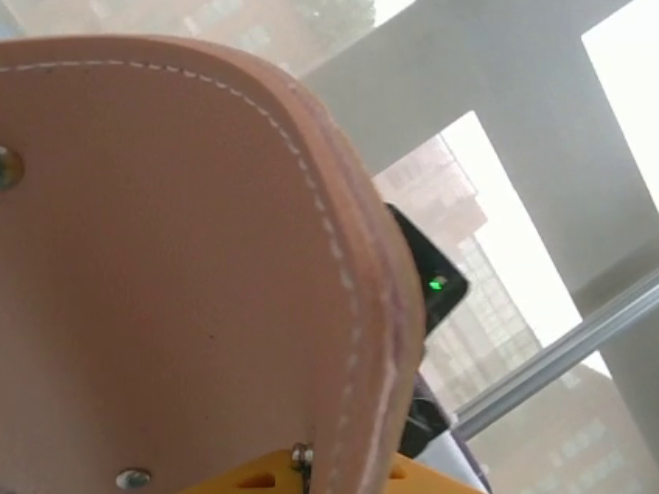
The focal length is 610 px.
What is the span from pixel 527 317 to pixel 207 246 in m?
0.854

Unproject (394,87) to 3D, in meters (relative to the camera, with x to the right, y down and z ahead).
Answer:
(0.081, -0.202, 0.778)

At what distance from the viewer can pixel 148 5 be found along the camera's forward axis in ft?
2.274

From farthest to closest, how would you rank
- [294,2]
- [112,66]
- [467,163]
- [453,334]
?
1. [453,334]
2. [467,163]
3. [294,2]
4. [112,66]

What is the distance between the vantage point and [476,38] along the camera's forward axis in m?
0.782

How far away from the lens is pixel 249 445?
119 millimetres

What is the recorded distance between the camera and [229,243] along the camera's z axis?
0.095m

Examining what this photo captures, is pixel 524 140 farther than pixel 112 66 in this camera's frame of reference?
Yes

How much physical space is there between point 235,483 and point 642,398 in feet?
3.393

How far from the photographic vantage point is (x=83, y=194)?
0.094 metres

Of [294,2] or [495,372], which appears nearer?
[294,2]

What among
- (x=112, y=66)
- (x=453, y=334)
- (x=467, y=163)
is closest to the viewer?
(x=112, y=66)

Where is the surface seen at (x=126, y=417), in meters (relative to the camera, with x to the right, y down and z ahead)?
(-0.040, 0.034, 0.120)

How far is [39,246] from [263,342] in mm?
41

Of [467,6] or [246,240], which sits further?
[467,6]

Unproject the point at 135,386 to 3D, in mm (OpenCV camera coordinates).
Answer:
(-37, 27, 116)

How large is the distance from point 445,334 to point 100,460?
77.8cm

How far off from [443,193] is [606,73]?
10.52 inches

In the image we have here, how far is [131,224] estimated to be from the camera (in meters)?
0.097

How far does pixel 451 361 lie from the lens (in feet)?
2.897

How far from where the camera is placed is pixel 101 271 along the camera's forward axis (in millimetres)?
103

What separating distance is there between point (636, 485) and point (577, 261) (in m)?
0.416

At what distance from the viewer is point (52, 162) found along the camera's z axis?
0.092 metres
